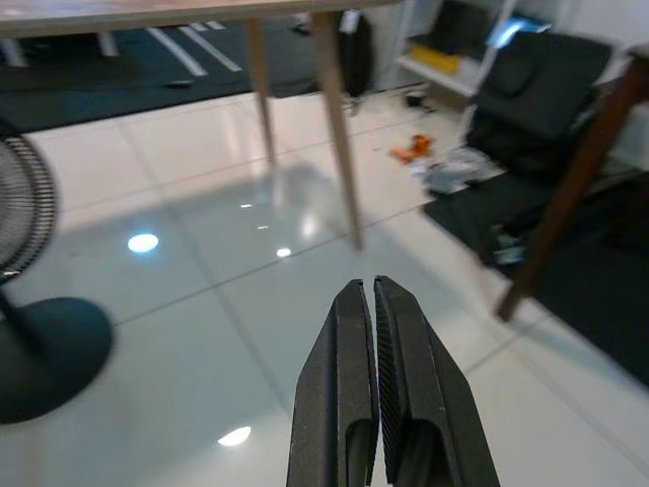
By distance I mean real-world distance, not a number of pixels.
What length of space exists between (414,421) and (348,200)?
40.35 inches

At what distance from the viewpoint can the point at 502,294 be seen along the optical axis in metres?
1.170

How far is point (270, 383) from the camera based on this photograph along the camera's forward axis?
0.897m

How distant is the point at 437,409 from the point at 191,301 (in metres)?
1.057

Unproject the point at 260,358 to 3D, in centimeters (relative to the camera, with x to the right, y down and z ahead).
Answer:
(-15.1, 27.5, 94.0)

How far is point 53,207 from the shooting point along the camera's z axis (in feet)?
2.301

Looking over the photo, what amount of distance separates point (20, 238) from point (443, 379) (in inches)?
31.13

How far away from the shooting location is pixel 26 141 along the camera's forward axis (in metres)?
0.649

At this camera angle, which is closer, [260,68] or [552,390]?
[552,390]

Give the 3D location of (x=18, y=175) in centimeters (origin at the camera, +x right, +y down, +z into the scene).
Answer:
(-49.4, -10.4, 65.2)

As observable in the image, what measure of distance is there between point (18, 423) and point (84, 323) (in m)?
0.221

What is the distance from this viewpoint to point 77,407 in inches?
33.07

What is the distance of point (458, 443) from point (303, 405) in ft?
0.094

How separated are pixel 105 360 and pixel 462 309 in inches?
35.07

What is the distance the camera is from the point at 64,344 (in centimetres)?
89.1

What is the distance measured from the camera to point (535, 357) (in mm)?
1004

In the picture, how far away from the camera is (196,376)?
2.938ft

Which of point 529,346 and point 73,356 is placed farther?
point 529,346

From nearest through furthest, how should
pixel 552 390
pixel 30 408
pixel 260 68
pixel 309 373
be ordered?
pixel 309 373 < pixel 30 408 < pixel 552 390 < pixel 260 68

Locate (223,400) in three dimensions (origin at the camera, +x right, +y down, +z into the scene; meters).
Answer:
(-0.217, 0.341, 0.863)

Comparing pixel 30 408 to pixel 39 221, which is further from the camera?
pixel 30 408

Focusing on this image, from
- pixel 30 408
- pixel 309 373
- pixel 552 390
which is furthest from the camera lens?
pixel 552 390

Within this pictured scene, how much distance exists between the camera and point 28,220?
0.675 meters
